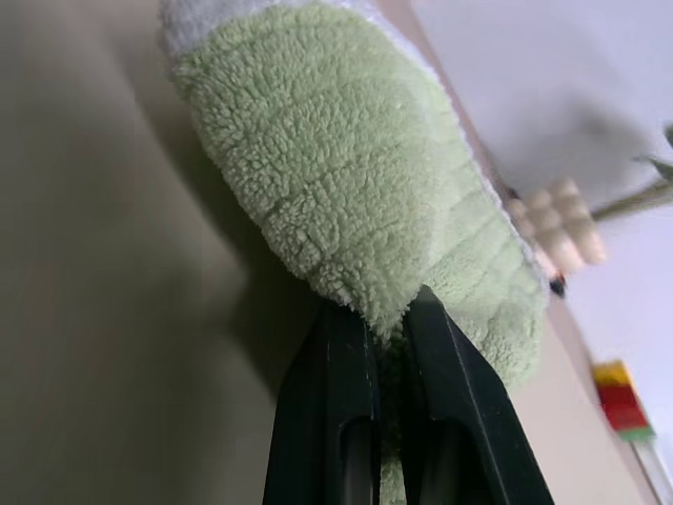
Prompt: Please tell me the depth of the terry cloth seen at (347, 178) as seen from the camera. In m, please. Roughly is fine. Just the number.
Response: 0.07

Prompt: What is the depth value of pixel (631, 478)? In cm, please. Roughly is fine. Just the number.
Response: 49

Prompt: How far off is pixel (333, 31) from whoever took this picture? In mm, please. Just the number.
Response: 82

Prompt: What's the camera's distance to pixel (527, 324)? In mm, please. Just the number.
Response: 123

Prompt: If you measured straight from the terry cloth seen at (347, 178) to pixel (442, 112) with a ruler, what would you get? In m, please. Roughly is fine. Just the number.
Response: 0.09

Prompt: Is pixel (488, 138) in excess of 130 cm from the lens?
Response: No

